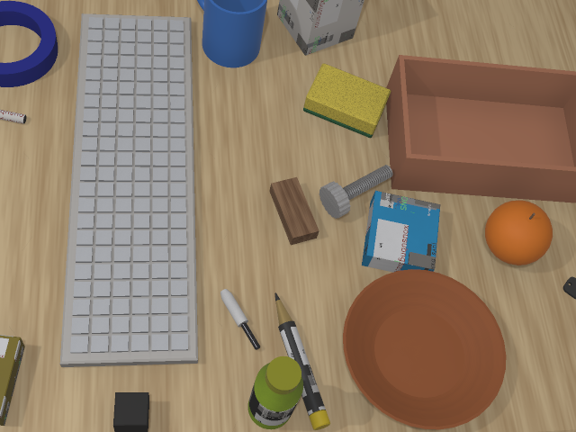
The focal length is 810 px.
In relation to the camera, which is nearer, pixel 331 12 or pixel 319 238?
pixel 319 238

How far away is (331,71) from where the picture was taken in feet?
3.135

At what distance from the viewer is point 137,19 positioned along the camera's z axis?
3.197 ft

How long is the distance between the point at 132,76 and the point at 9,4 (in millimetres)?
172

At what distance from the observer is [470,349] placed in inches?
32.86

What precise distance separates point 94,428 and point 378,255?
33.1cm

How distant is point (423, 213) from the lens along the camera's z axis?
881mm

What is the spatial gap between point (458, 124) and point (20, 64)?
1.686 feet

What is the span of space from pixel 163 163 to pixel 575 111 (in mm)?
496

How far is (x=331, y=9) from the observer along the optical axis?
3.096 feet

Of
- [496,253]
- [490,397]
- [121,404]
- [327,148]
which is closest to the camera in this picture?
[121,404]

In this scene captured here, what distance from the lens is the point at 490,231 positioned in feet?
2.849

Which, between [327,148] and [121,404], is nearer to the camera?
[121,404]

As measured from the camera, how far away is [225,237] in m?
0.867

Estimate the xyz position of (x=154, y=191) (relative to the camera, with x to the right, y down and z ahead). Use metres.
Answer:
(-0.142, -0.026, 0.863)

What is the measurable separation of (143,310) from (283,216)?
0.594 feet

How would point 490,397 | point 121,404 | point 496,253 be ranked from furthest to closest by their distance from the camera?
point 496,253
point 490,397
point 121,404

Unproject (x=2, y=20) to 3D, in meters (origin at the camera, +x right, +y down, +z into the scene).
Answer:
(-0.336, -0.230, 0.953)

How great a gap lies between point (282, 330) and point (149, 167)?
22.9cm

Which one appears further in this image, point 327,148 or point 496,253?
point 327,148

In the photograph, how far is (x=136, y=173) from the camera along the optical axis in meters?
0.870

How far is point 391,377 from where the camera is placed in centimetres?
81.2

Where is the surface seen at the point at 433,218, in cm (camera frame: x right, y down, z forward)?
(15.8, 0.2, 88.0)
